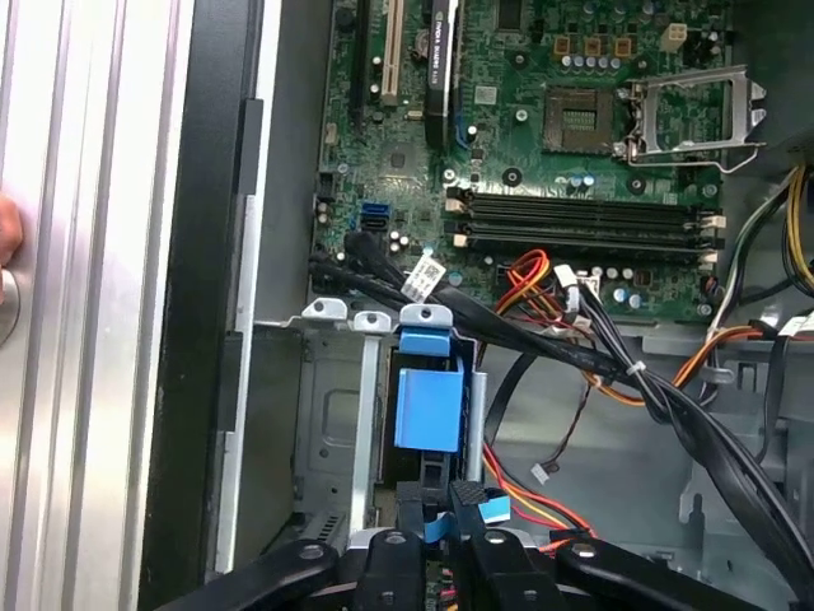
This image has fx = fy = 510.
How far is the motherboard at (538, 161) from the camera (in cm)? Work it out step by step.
Real size ≈ 23.6 cm
Opposite edges: (321, 161), (715, 161)
Size in pixels = 715 - 321 = 394 px
Distance from the camera = focal length * real size / size in pixels = 510 * 23.6 / 394 = 30.5 cm
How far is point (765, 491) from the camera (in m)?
0.203
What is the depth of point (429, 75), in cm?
24.8
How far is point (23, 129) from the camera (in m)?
0.350
